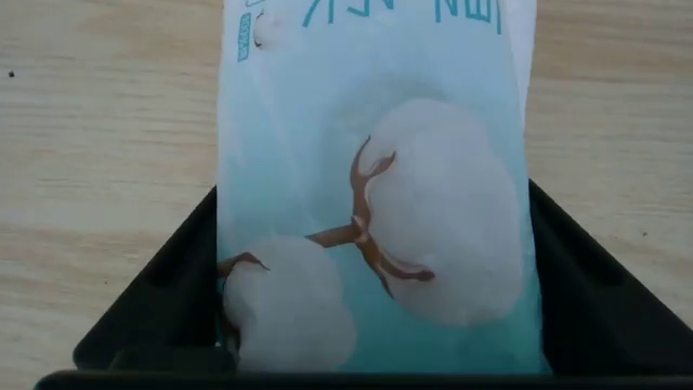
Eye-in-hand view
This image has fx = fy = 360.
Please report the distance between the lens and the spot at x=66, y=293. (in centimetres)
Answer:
15.3
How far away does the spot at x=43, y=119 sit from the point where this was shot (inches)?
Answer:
6.6
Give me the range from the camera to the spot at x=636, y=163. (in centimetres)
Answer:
15.0
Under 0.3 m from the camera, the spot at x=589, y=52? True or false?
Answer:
true
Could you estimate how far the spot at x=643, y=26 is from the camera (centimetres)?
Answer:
16.1
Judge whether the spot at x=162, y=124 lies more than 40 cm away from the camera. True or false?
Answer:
false
